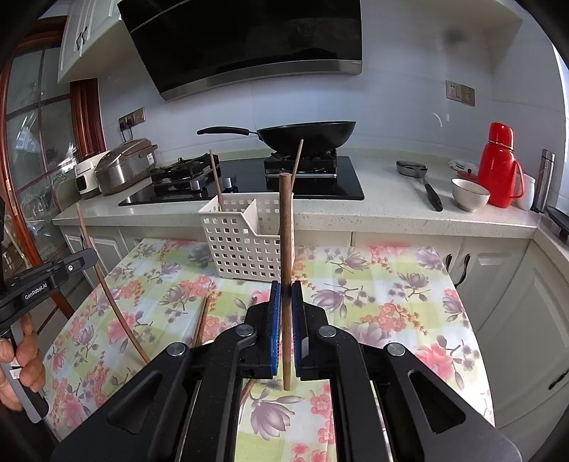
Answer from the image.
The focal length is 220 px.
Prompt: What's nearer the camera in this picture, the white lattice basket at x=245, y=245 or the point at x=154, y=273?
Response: the white lattice basket at x=245, y=245

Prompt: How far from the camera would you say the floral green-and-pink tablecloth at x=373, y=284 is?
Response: 374 mm

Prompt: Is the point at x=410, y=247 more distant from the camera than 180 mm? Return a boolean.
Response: true

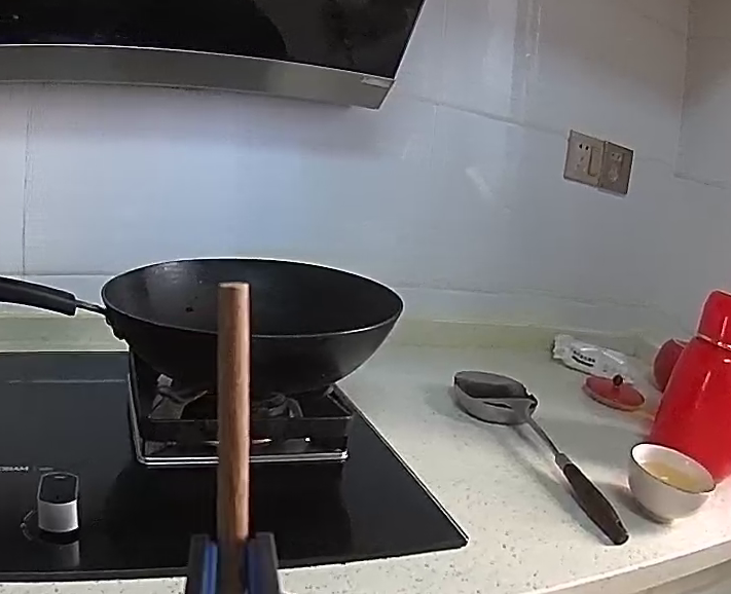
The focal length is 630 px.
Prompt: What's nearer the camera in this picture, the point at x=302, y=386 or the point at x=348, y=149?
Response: the point at x=302, y=386

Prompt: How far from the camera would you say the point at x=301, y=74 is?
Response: 787 mm

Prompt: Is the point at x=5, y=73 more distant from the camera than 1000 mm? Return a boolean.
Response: false

